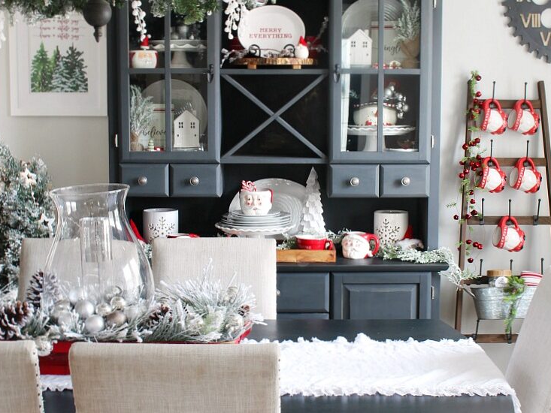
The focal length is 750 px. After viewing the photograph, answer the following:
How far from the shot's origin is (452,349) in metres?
1.78

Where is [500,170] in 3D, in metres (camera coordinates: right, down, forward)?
(0.92, -0.15, 3.08)

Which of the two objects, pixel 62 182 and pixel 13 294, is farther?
pixel 62 182

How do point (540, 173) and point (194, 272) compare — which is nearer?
point (194, 272)

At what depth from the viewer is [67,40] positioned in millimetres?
3175

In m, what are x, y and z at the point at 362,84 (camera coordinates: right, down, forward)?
(0.33, -0.46, 2.87)

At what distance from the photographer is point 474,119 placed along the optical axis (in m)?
3.05

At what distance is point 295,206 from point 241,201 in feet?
0.97

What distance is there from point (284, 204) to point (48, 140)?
3.45 ft

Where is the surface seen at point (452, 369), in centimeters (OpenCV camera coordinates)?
(39, 36, 164)

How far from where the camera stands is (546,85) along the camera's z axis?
10.3 feet

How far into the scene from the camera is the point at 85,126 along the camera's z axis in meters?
3.22

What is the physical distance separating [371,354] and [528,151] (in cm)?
175

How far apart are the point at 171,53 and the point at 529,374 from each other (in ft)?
5.93

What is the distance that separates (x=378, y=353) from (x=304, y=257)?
1117 mm

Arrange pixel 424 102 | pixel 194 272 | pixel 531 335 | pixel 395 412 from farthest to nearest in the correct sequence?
pixel 424 102, pixel 194 272, pixel 531 335, pixel 395 412

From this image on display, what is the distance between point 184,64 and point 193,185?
18.3 inches

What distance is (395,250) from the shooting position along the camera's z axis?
2.94 meters

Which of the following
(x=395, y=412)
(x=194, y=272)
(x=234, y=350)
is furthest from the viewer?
(x=194, y=272)

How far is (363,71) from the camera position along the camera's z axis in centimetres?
284

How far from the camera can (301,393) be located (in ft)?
4.94

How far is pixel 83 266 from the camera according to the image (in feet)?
4.88

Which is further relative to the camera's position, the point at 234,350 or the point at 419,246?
the point at 419,246
